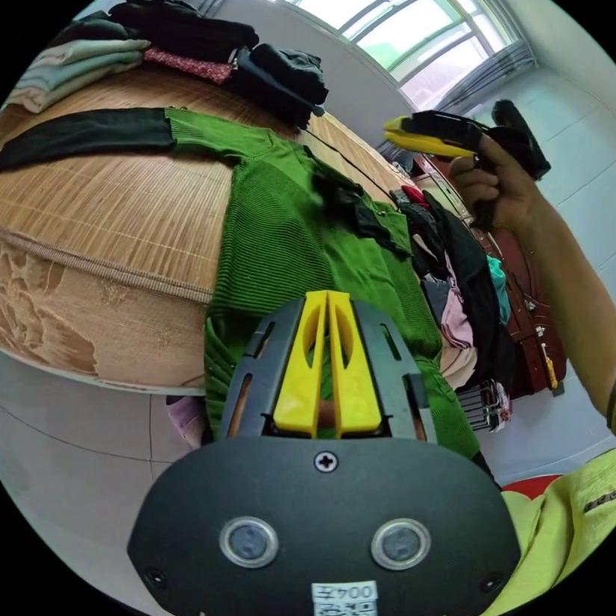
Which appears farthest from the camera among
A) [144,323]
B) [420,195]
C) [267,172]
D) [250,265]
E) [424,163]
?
[424,163]

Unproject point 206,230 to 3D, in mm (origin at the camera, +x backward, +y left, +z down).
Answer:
(-220, 119, -88)

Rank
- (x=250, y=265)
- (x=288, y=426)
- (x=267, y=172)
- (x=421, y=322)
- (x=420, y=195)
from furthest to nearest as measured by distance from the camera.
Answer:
(x=420, y=195)
(x=421, y=322)
(x=267, y=172)
(x=250, y=265)
(x=288, y=426)

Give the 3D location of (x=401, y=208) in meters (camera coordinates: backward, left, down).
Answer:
(-0.794, -0.404, -0.435)

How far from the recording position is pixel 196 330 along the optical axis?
197mm

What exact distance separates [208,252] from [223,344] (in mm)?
100

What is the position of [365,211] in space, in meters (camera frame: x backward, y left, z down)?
(-0.527, -0.154, -0.266)

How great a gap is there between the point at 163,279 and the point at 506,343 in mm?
1396

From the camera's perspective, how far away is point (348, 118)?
1.735 meters

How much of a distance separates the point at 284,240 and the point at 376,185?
80.2 cm

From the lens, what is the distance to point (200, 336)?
202mm

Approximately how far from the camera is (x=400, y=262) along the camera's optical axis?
20.68 inches

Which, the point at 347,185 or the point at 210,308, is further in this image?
the point at 347,185

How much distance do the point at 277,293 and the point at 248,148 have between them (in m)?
0.323

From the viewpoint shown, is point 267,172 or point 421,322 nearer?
point 267,172

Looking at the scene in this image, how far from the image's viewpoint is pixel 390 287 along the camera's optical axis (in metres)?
0.410

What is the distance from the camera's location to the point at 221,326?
0.633ft

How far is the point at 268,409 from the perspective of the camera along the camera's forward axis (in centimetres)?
6.7

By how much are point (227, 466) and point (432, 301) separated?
0.651 metres

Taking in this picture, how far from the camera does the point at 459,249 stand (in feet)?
2.260

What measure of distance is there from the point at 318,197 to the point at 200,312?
1.108ft

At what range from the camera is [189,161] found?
0.239 metres

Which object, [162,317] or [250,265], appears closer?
[162,317]
